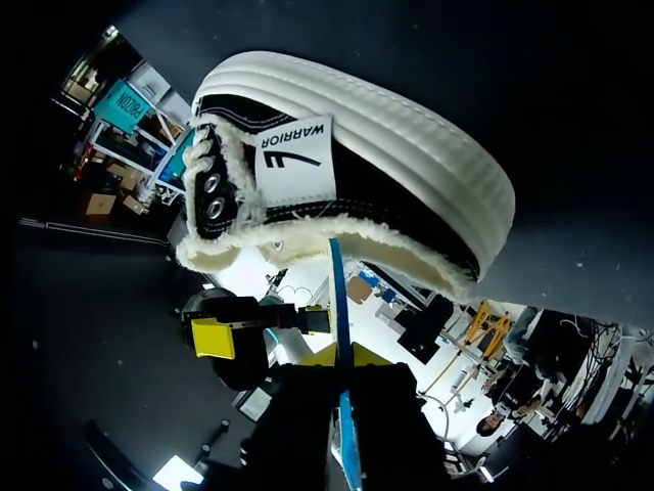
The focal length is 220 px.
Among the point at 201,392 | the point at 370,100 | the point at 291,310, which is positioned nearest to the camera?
the point at 370,100

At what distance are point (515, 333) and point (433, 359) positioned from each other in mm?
1592

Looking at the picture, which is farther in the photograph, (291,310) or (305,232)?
(291,310)

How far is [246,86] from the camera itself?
0.08 metres

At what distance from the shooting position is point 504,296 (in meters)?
0.15

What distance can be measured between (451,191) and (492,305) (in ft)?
10.60

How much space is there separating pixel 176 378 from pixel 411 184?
3281 mm

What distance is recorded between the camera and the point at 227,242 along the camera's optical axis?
8.1cm

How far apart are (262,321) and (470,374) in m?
3.25

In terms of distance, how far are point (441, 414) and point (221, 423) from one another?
308.1 cm

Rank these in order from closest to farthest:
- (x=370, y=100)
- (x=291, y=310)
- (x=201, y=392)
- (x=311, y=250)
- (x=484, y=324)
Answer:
(x=370, y=100) → (x=311, y=250) → (x=291, y=310) → (x=201, y=392) → (x=484, y=324)

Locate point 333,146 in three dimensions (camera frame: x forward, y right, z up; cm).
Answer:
(7.2, -0.3, 4.2)

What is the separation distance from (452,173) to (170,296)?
3733 millimetres

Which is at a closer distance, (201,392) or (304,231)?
(304,231)

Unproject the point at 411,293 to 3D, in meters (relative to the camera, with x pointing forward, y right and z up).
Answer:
(1.346, 0.460, -0.213)

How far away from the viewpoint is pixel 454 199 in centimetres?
6.6

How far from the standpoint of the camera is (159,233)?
2663 mm

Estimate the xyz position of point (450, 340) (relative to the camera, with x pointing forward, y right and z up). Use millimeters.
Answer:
(2573, 1519, -1107)

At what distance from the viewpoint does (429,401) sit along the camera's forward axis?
7.748ft

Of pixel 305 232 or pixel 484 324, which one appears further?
pixel 484 324

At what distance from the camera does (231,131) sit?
0.292ft

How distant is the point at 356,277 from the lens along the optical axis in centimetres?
194.0

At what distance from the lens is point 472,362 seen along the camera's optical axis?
2.37 metres
